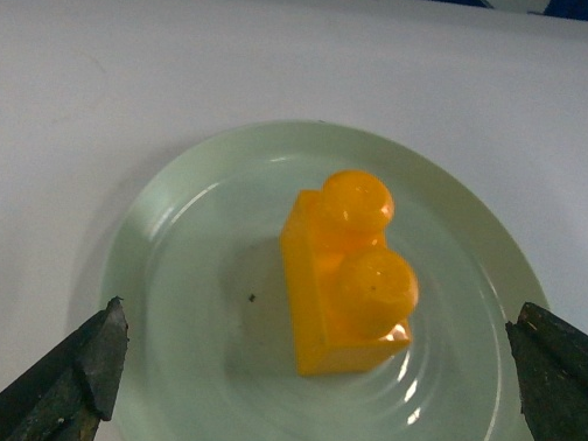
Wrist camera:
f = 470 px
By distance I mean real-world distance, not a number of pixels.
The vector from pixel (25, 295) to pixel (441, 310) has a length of 17.1 centimeters.
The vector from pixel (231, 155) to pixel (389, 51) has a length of 16.9 centimeters.
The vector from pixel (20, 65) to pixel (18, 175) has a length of 7.8 centimeters.
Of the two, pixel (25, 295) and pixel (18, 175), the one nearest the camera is pixel (25, 295).
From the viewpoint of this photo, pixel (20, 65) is 24.6 centimeters away.
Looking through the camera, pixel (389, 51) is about 33.2 centimeters away.
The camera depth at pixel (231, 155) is 22.2 centimeters.
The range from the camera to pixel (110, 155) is 22.1 centimeters.
